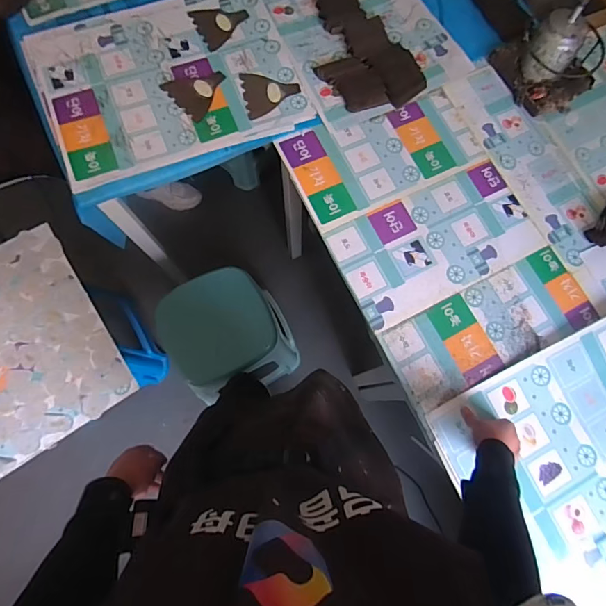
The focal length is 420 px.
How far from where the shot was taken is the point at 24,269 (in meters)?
1.149

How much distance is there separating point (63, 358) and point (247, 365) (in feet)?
1.458

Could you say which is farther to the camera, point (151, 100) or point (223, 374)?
point (223, 374)

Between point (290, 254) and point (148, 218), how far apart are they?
0.631 meters

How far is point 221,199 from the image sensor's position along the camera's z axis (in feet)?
6.078

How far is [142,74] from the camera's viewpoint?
92.6 cm

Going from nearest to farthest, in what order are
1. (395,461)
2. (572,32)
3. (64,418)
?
(572,32) < (64,418) < (395,461)

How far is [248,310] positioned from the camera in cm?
108.5

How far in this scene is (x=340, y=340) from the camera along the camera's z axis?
1548 mm

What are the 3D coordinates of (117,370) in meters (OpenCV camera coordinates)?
(-0.452, 0.161, 1.101)

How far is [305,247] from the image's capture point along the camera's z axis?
1559mm

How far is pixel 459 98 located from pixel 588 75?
283mm

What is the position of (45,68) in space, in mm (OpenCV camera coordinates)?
(-550, -509, 924)

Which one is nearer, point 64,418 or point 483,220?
point 483,220

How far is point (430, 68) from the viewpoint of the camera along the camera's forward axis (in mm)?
925

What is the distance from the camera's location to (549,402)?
0.798m

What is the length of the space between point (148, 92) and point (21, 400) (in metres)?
0.787

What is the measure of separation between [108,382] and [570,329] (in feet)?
3.476

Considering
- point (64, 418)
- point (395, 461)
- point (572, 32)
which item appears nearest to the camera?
point (572, 32)

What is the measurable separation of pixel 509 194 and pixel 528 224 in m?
0.078

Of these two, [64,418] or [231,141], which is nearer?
[231,141]

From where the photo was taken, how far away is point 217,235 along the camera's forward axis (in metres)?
1.937

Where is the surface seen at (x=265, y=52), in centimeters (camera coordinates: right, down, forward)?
(-8.2, -57.4, 93.7)
